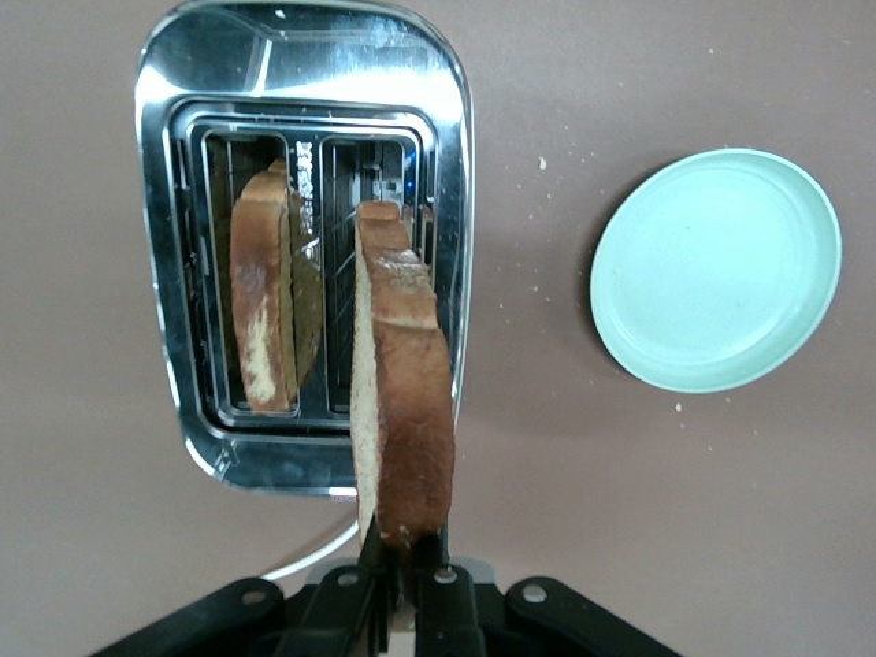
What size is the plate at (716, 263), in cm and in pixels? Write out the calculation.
Actual size: about 19.7 cm
Edge pixels: (622, 364), (809, 177)
Apparent size = sqrt((809 - 622)^2 + (364 - 177)^2) = 264 px
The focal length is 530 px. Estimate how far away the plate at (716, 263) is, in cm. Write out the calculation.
Distance = focal length * actual size / apparent size = 530 * 19.7 / 264 = 39.5 cm
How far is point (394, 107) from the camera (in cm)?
22.7
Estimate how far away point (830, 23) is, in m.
0.383
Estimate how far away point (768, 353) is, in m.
0.449
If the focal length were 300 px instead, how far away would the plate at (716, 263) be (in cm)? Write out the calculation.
Distance = focal length * actual size / apparent size = 300 * 19.7 / 264 = 22.4 cm
